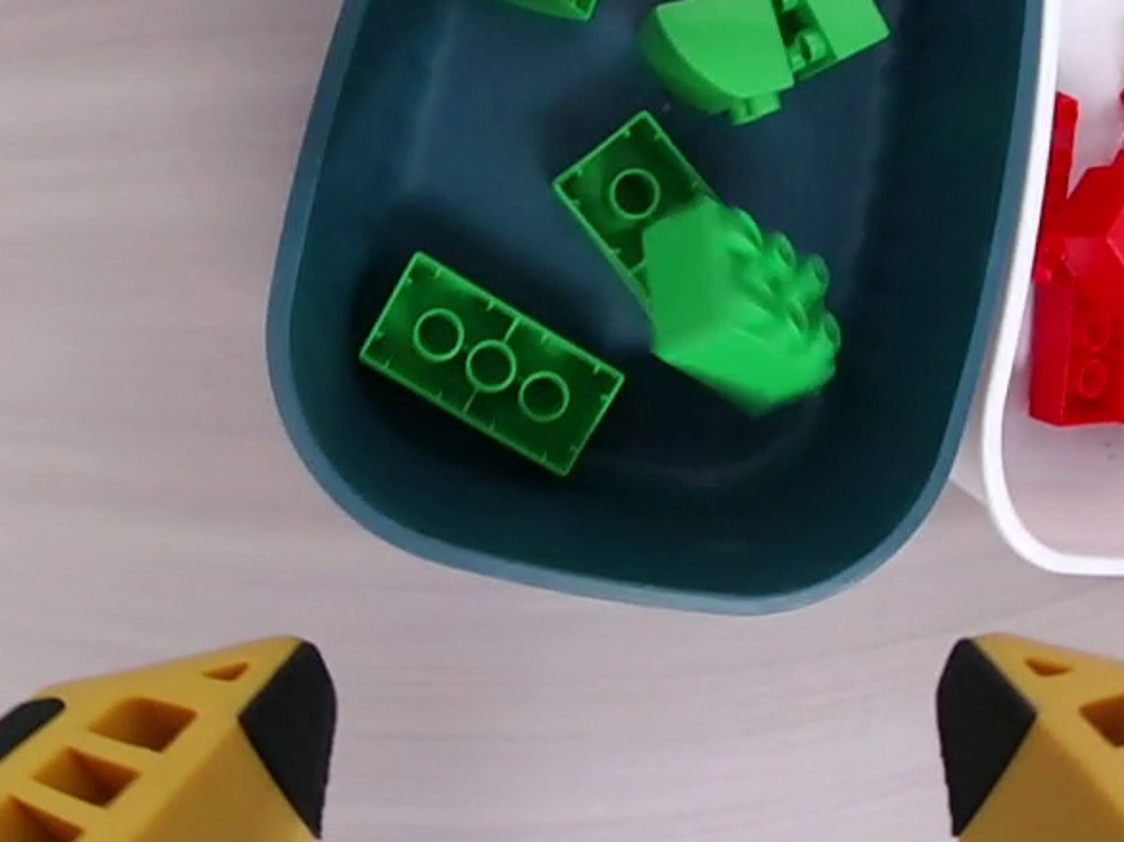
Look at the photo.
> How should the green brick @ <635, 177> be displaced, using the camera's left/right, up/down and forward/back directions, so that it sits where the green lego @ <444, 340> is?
0.049 m to the left, 0.043 m down, 0.010 m back
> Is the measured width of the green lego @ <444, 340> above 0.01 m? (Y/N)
Y
